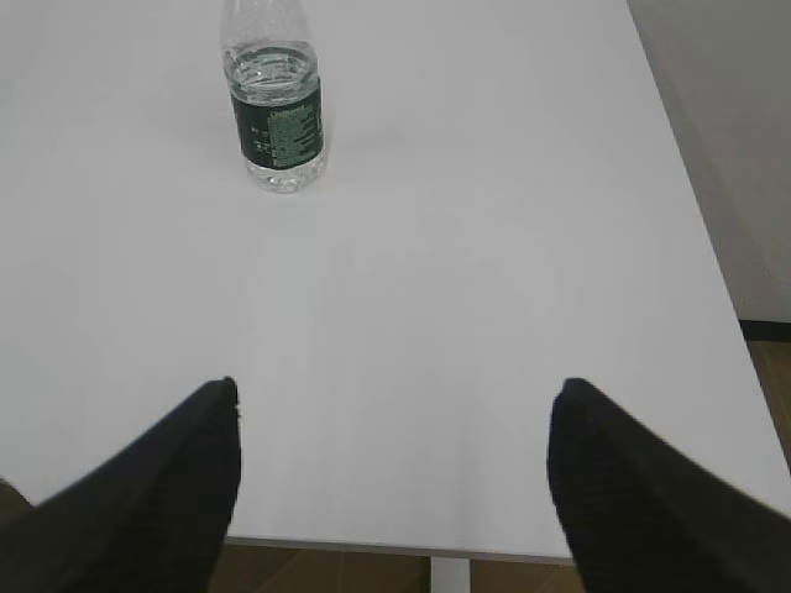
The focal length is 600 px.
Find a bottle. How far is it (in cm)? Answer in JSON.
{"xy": [274, 104], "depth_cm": 39.4}
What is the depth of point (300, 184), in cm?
45.7
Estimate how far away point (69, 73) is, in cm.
52.6
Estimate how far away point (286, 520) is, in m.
0.316
